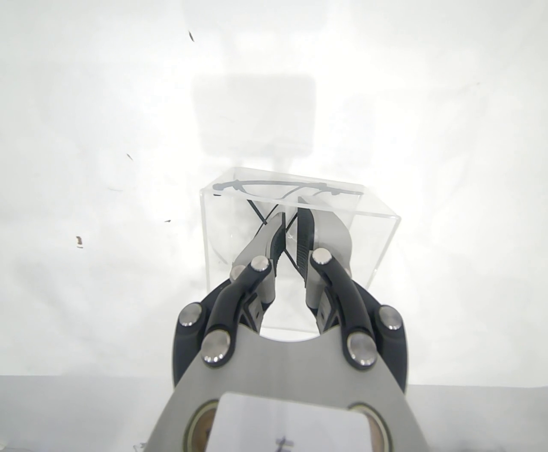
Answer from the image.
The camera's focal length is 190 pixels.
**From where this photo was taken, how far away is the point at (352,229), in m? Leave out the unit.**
0.141

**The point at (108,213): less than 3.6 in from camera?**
nope

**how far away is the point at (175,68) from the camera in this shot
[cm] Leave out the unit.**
9.9

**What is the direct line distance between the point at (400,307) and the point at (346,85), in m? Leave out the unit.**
0.190

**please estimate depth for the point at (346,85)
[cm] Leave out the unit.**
10.1

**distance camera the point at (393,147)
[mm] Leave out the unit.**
114

